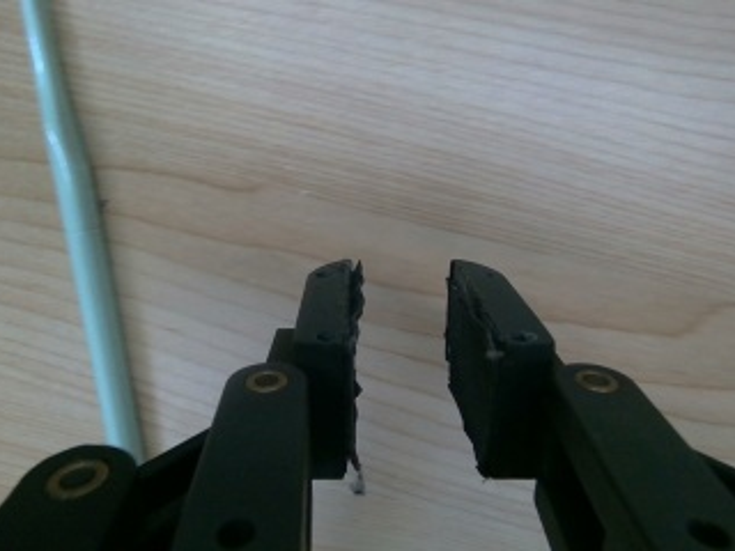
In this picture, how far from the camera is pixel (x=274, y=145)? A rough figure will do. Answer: 137 millimetres
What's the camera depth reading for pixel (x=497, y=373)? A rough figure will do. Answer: 76 millimetres
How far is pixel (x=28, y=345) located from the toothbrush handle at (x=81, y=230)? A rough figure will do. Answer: 46 millimetres
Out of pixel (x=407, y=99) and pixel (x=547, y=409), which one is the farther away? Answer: pixel (x=407, y=99)
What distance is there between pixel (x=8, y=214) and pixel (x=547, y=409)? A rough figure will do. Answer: 158 millimetres
